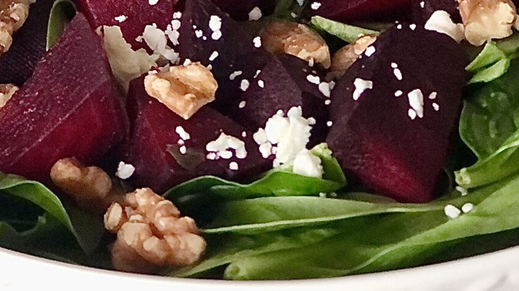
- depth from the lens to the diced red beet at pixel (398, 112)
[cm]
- 35.3 cm
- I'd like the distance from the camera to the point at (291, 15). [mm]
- 382 mm
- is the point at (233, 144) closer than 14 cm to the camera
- no
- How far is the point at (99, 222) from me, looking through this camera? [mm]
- 357 mm
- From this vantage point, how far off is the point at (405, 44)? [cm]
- 36.0 cm
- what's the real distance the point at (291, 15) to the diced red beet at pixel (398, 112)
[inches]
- 1.4 in
